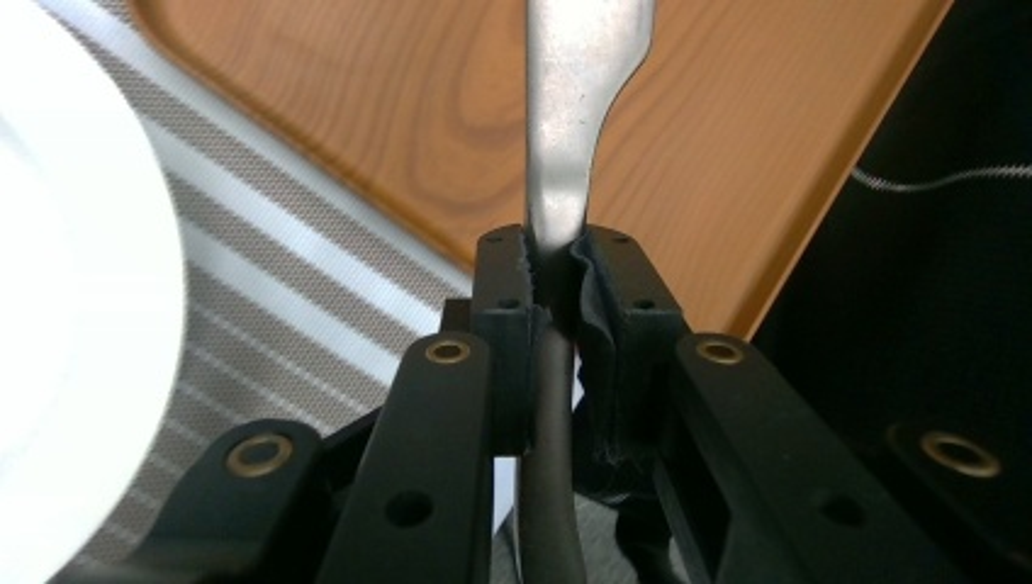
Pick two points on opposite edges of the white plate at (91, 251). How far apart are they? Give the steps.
Physical size ≈ 13.4 cm
Edge pixels: (92, 62), (92, 534)
Size in the image = 534 − 62 = 472 px
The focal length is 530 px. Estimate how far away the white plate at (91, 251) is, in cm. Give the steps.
Depth = focal length × physical size / size in the image = 530 × 13.4 / 472 = 15.0 cm
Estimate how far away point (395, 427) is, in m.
0.062
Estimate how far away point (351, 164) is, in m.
0.196
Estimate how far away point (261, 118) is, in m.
0.180
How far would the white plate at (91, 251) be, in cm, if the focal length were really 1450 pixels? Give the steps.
Depth = focal length × physical size / size in the image = 1450 × 13.4 / 472 = 41.2 cm
